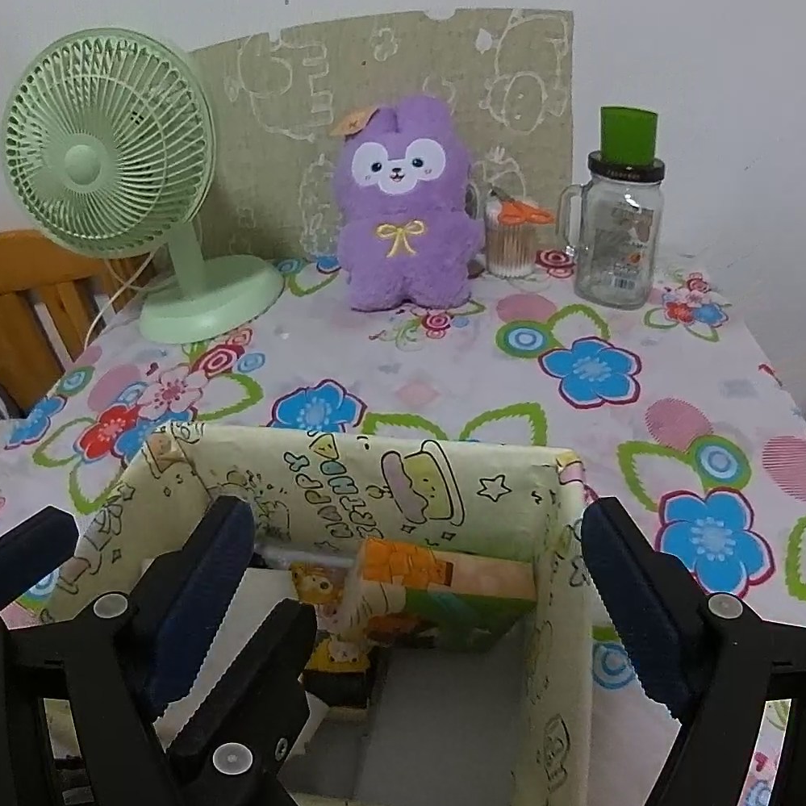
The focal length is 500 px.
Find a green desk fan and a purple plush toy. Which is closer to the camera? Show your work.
Green desk fan: pixel (122, 175), depth ≈ 33.5 cm
Purple plush toy: pixel (404, 215), depth ≈ 44.9 cm
Comparison: 33.5 < 44.9
Closer to the camera: green desk fan
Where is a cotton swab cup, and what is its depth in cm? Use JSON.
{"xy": [513, 240], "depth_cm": 49.7}
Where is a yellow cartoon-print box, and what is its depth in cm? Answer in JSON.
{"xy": [340, 473], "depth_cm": 21.7}
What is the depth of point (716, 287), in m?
0.480
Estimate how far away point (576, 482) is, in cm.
18.1
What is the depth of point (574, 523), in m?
0.166
